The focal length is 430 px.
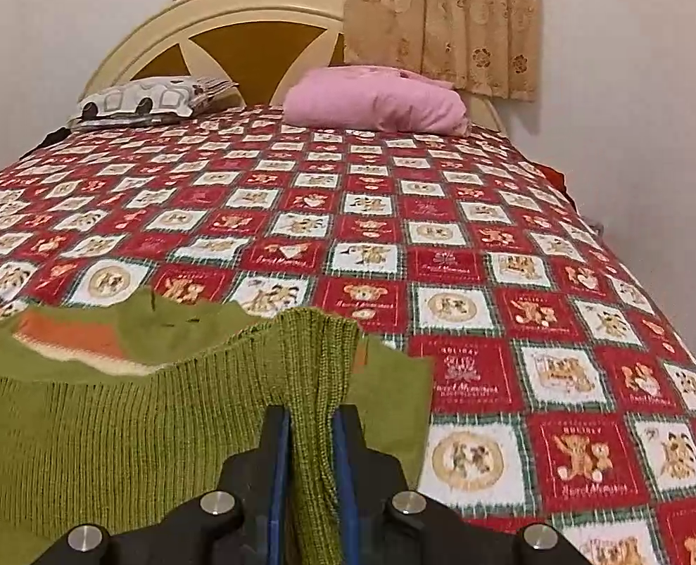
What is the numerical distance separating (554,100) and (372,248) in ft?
4.17

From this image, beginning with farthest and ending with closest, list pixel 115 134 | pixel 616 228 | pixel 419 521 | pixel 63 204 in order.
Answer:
1. pixel 616 228
2. pixel 115 134
3. pixel 63 204
4. pixel 419 521

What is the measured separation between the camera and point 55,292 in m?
0.39

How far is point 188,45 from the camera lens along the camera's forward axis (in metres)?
1.35

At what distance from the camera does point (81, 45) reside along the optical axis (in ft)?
4.44

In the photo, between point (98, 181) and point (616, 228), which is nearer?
point (98, 181)

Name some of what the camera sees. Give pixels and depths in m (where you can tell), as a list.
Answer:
- hem (91, 428)
- cream headboard (232, 27): 1.307 m
- pink pillow (376, 104): 1.029 m
- patterned pillow (148, 100): 1.189 m

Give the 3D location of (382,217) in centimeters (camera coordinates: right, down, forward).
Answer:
(4.8, -9.0, 58.9)

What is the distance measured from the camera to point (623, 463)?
9.63 inches

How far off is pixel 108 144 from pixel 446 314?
42.30 inches

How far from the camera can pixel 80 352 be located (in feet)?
1.02

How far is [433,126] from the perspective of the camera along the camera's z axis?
104.9 centimetres

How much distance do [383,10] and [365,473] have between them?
1.50 metres

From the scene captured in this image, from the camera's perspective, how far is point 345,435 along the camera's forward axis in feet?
0.33

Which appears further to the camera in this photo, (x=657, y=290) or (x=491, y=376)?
(x=657, y=290)

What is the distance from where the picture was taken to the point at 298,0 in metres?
1.25

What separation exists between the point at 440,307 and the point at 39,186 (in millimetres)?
850

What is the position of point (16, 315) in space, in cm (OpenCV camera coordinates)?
(-33.9, 3.1, 34.6)
